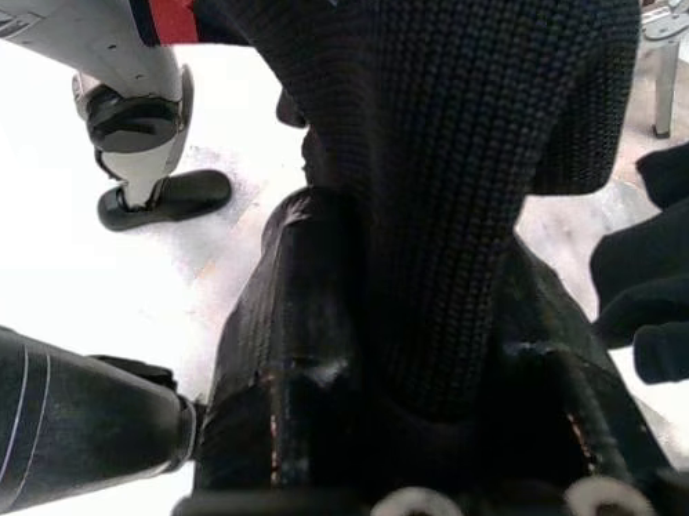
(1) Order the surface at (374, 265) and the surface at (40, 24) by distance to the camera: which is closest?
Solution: The surface at (374, 265).
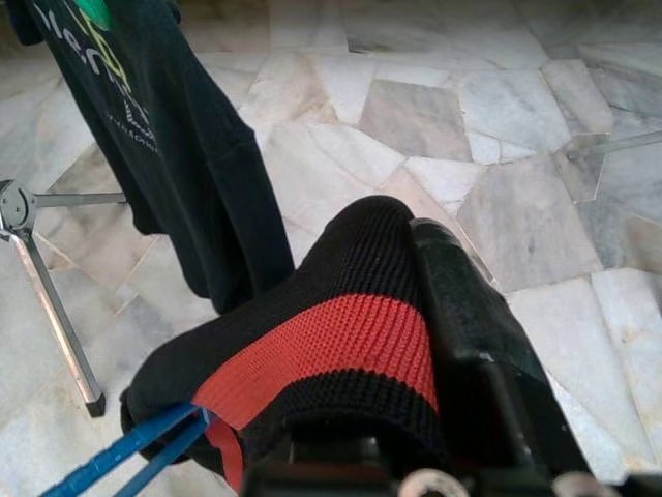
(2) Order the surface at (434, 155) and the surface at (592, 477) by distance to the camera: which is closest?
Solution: The surface at (592, 477).
